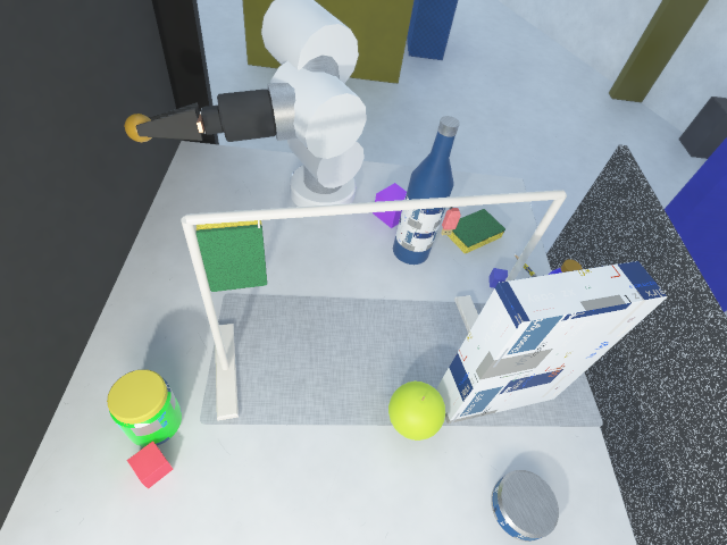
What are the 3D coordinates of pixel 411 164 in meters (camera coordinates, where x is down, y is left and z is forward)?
(-0.535, -0.238, 2.211)

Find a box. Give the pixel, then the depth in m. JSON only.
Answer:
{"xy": [543, 336], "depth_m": 0.516}

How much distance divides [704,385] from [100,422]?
3.155 feet

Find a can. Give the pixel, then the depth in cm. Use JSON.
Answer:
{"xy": [525, 505], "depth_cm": 60.6}

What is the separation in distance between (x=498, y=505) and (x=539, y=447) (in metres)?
0.131

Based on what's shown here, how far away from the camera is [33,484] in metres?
0.584

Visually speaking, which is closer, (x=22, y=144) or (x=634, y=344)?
(x=22, y=144)

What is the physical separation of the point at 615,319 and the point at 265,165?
788 mm

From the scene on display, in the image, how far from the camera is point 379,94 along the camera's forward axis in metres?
2.580

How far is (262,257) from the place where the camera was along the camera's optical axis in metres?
0.519

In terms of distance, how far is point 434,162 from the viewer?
0.732 m

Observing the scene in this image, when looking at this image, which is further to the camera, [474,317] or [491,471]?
[474,317]

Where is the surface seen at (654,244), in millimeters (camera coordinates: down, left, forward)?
(-56, -589, 906)

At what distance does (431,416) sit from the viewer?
0.629 meters

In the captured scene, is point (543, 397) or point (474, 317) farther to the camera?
point (474, 317)

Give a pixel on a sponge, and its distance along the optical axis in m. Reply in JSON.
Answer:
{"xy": [233, 254], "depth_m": 0.504}

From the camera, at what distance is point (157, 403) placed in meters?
0.568

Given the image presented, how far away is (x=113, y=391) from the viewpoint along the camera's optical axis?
22.47 inches

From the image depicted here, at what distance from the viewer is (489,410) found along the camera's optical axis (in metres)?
0.699

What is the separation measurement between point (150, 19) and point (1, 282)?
1.896 ft
